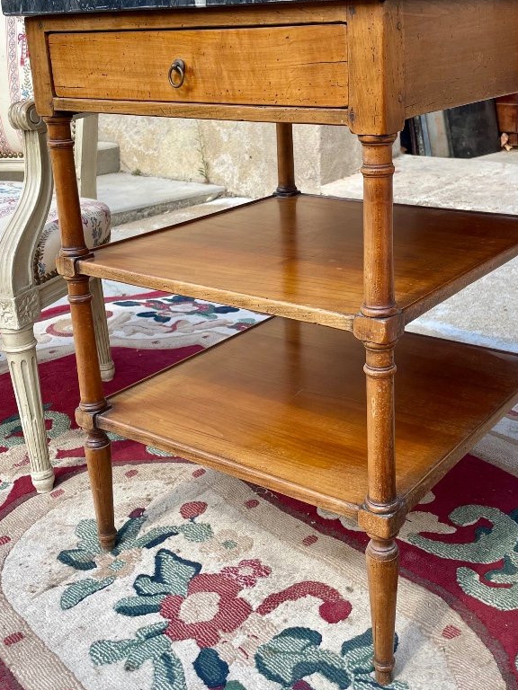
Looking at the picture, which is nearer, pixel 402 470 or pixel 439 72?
pixel 439 72

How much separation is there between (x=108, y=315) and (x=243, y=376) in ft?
3.57

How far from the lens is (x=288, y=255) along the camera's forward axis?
1.31 metres

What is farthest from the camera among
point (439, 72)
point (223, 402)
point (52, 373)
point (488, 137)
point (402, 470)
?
point (488, 137)

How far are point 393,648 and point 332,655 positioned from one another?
98mm

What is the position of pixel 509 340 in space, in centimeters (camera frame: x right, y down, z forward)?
(65, -1, 205)

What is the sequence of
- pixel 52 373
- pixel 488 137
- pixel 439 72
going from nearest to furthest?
pixel 439 72, pixel 52 373, pixel 488 137

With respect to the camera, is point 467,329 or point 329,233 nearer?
point 329,233

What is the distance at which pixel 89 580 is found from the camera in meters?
1.34

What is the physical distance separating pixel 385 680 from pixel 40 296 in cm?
92

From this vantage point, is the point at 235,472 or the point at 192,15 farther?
the point at 235,472

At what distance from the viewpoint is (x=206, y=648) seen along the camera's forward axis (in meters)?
1.18

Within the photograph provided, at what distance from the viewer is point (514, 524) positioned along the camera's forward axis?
54.8 inches

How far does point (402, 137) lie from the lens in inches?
159

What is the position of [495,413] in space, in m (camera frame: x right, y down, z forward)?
(0.37, 0.11, 1.25)

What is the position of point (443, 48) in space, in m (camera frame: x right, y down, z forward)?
(0.22, -0.36, 0.93)

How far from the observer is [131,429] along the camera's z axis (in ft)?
4.28

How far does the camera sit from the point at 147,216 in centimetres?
343

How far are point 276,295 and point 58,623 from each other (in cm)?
60

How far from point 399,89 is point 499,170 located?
2744 mm

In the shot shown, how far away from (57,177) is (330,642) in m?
0.81

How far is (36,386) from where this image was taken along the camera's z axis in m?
1.56

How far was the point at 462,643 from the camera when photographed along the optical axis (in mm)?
1154
